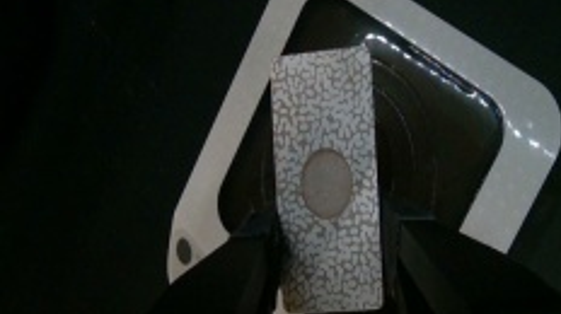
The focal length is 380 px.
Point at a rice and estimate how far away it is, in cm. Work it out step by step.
Position in the image: (322, 179)
Edges: (275, 183), (377, 178)
Size in the image = √((377 − 275)² + (183 − 178)²) = 102 px
Actual size ≈ 3.5 cm
Distance from the camera = focal length × actual size ÷ size in the image = 380 × 3.5 ÷ 102 = 13.0 cm
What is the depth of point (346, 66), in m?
0.129
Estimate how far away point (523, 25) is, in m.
0.191
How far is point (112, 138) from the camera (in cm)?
29.3
